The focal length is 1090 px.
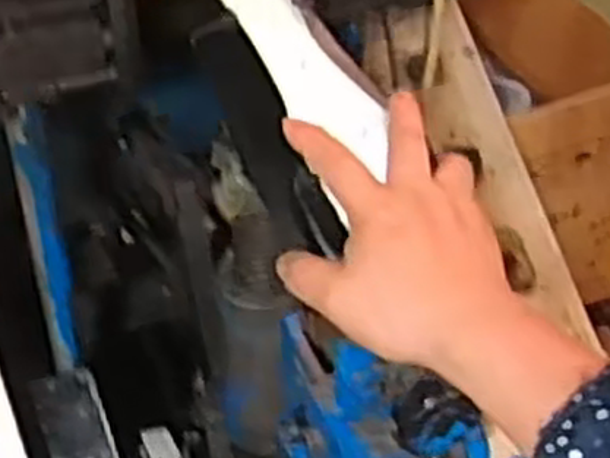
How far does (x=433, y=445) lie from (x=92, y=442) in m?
0.401

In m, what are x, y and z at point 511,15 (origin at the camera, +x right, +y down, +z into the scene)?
(0.312, -0.323, 1.630)

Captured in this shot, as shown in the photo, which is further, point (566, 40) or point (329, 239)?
point (566, 40)

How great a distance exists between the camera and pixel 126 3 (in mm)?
715

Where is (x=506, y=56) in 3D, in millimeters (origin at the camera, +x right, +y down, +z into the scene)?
(305, -261, 1631)

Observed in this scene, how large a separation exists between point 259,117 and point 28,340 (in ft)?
1.323

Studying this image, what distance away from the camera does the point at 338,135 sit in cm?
60.9

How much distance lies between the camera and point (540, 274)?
1.053 metres

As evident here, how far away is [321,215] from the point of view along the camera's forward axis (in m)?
0.581

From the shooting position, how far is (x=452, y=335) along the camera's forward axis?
0.506m

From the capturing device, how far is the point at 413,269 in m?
0.529

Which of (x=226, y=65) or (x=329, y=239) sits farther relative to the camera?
(x=226, y=65)

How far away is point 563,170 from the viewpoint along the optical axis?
4.362 ft

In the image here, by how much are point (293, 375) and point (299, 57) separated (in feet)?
0.808

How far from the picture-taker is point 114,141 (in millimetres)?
1116

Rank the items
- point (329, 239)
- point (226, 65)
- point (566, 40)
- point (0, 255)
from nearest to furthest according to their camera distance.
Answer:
1. point (329, 239)
2. point (226, 65)
3. point (0, 255)
4. point (566, 40)

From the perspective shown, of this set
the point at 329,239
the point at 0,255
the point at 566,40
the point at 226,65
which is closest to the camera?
the point at 329,239

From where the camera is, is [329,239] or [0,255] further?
[0,255]

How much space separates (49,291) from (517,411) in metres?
0.511

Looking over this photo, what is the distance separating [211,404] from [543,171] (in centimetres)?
50.2

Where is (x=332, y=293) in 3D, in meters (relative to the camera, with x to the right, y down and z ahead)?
(0.014, 0.032, 0.546)

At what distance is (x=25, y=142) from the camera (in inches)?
31.30

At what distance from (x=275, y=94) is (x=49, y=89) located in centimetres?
19.0
